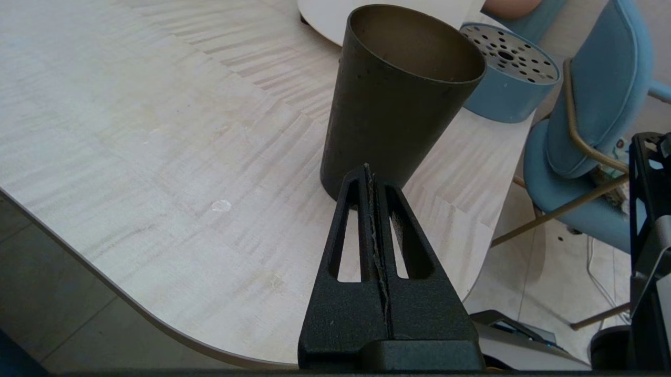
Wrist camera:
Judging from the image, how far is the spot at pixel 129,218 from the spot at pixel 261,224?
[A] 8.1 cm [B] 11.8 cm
A
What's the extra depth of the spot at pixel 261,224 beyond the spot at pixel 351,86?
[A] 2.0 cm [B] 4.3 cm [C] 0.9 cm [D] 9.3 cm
B
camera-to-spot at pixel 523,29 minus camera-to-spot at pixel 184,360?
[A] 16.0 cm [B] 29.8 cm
B
